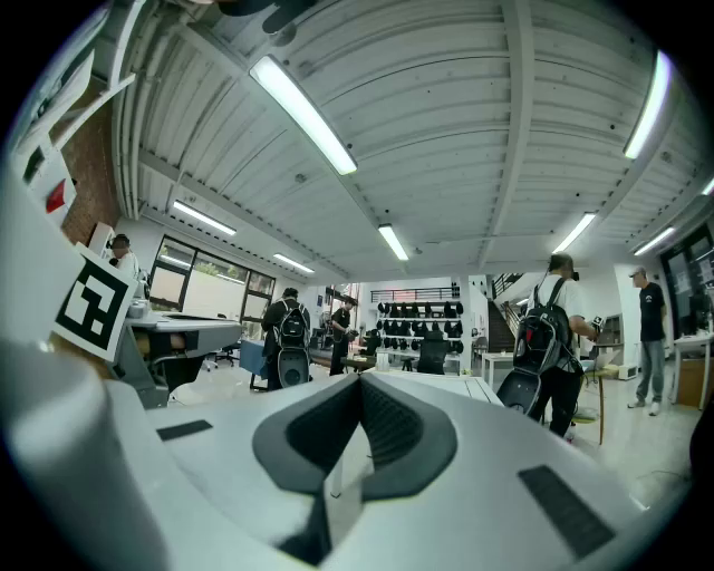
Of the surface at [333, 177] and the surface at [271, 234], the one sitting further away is the surface at [271, 234].
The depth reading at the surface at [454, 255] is 12.1 ft.
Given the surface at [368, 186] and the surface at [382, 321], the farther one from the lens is the surface at [382, 321].
